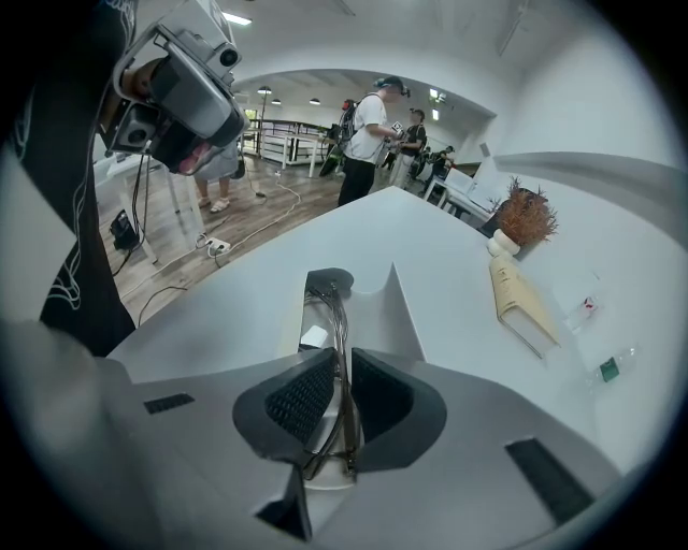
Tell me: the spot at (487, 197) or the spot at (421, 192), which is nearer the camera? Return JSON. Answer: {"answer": "spot at (487, 197)"}
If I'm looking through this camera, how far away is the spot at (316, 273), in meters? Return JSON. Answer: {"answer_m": 0.16}
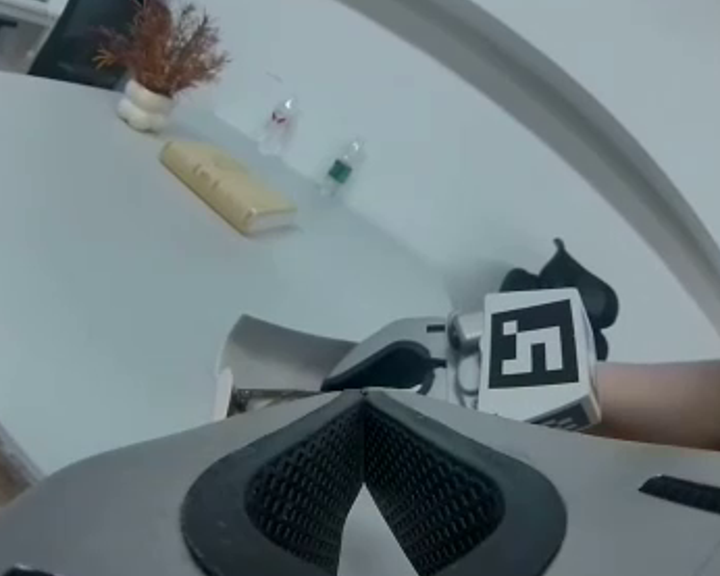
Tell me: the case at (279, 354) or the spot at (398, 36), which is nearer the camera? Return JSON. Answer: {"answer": "case at (279, 354)"}
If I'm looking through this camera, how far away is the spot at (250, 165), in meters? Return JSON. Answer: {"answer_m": 0.75}
